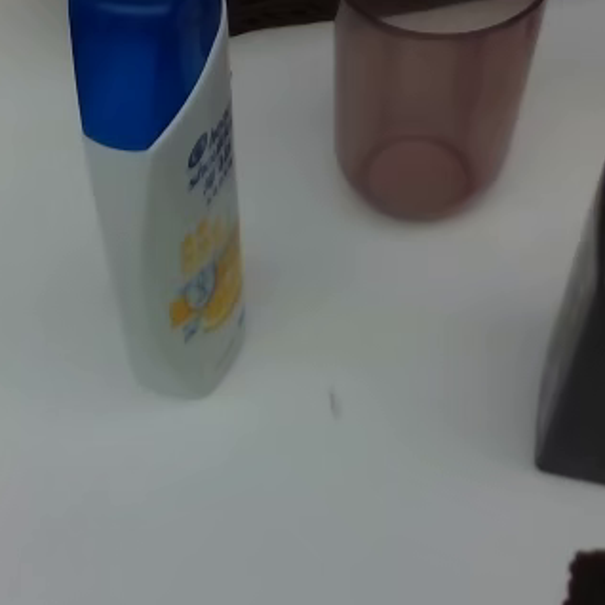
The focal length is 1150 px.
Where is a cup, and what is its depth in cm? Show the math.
Position in the image: (436, 56)
Edge pixels: (333, 36), (525, 84)
Span in the image = sqrt((525 - 333)^2 + (84 - 36)^2) = 198 px
True span ≈ 6.8 cm
Distance from the camera = focal length * true span / span in the image = 1150 * 6.8 / 198 = 39.5 cm
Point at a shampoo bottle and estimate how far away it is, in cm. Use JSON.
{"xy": [164, 149], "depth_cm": 31.9}
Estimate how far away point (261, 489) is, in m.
0.40
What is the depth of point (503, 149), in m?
0.43
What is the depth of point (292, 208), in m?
0.47
